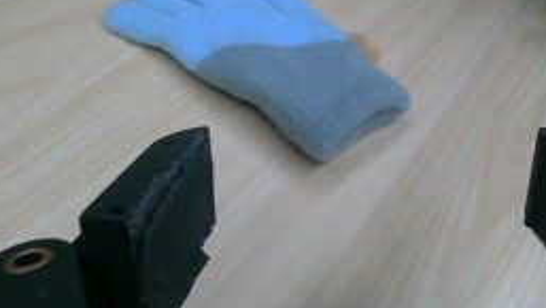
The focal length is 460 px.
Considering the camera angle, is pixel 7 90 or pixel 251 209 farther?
pixel 7 90

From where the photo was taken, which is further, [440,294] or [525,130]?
[525,130]

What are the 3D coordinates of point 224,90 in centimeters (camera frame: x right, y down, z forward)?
(-2.0, -2.7, 19.5)

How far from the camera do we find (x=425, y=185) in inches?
6.83

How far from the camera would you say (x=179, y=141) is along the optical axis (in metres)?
0.091

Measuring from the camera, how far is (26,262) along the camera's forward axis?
0.069 meters

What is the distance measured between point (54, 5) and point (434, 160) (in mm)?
181

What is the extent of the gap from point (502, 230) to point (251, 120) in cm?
10.5

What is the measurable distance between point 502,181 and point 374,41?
0.303 ft

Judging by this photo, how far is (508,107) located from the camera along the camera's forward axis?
0.204 meters

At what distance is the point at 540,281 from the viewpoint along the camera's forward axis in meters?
0.152

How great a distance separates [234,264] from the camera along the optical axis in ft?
0.492

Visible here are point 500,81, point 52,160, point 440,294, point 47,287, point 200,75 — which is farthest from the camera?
point 500,81

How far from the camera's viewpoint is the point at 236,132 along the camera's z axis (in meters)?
0.182

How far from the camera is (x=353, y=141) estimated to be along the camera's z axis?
0.180 m

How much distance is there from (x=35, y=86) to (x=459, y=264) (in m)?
0.171

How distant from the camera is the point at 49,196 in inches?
6.30

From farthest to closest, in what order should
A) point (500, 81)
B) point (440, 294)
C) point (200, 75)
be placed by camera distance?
point (500, 81) → point (200, 75) → point (440, 294)

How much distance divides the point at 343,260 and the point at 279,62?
8.1 centimetres

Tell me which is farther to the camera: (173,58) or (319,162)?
(173,58)

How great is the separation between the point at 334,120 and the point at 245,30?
0.065 m

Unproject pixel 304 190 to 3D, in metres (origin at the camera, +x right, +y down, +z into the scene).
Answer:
(0.012, 0.013, 0.168)

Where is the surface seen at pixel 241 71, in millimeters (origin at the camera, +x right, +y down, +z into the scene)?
(-12, -32, 180)
